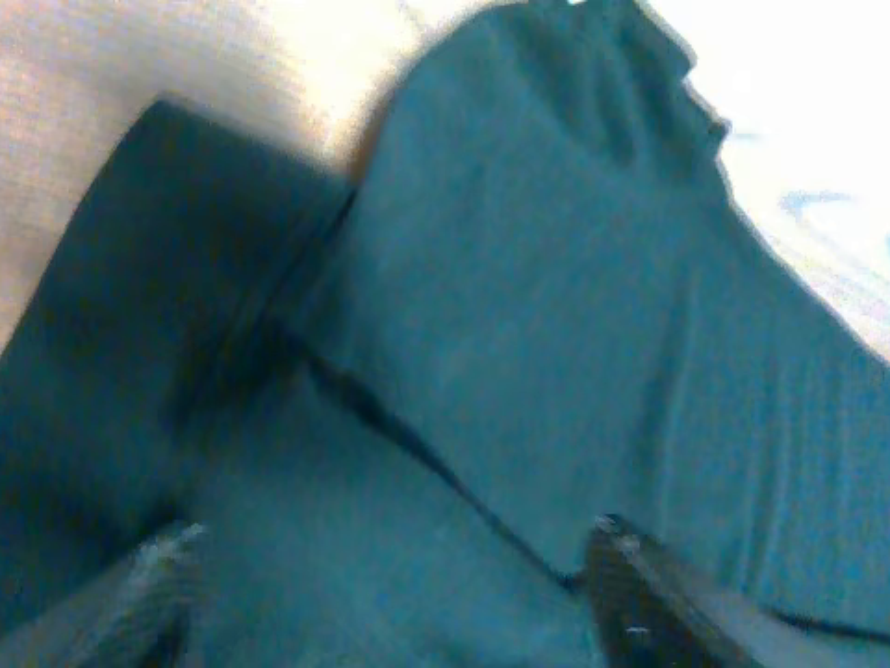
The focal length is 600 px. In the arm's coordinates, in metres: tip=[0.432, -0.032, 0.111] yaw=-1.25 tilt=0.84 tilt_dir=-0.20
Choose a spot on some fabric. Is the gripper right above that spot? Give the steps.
Fabric: at (418, 364)
Spot straight below the gripper: (216, 512)
Error right in the image: about 0.075 m
Error up in the image: about 0.056 m
Image right, in the arm's axes = (cos(yaw), sin(yaw)) = (cos(-1.25), sin(-1.25)) = (0.315, -0.949)
Image up, in the arm's axes = (-sin(yaw), cos(yaw)) = (0.949, 0.315)
Move = error right * image right + error up * image up = 0.075 * (0.315, -0.949) + 0.056 * (0.949, 0.315) = (0.077, -0.054) m
Target = tip + move = (0.432, -0.032) + (0.077, -0.054) = (0.509, -0.086) m
Distance to move = sqrt(0.077^2 + (-0.054)^2) = 0.094 m
Lined up (within 0.02 m)? 0.094 >= 0.02, so no
